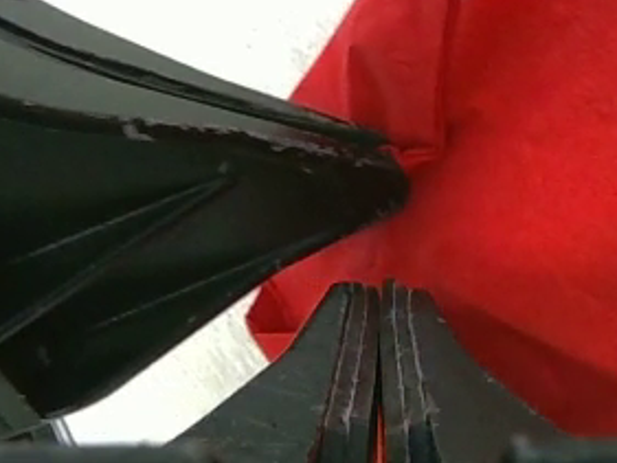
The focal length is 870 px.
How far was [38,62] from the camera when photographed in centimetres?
13.1

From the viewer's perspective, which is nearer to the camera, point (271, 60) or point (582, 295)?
point (582, 295)

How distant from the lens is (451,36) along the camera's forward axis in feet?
0.493

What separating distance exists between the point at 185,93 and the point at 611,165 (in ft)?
0.237

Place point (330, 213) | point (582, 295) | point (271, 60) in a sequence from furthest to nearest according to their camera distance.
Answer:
point (271, 60)
point (330, 213)
point (582, 295)

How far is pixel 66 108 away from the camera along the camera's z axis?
0.418 ft

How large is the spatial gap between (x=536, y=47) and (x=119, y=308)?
8.7 centimetres

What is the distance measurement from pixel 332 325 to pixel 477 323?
39 millimetres

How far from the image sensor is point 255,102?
155mm

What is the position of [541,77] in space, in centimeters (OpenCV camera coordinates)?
(3.7, -2.5, 13.5)

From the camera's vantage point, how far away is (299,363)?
0.103 meters

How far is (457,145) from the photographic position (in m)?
0.156

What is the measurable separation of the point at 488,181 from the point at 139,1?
20.6 cm

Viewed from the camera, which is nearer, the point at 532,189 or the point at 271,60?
the point at 532,189

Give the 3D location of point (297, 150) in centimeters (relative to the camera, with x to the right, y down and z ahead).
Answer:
(-0.2, -1.4, 15.3)

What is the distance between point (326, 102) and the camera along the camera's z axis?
183mm

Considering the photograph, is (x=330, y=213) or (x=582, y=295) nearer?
(x=582, y=295)

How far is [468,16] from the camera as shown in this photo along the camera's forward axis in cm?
14.7

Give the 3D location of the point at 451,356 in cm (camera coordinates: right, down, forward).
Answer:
(1.7, 1.5, 10.5)

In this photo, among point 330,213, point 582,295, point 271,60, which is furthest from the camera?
point 271,60

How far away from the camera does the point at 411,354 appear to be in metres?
0.107

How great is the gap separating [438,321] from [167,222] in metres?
0.053
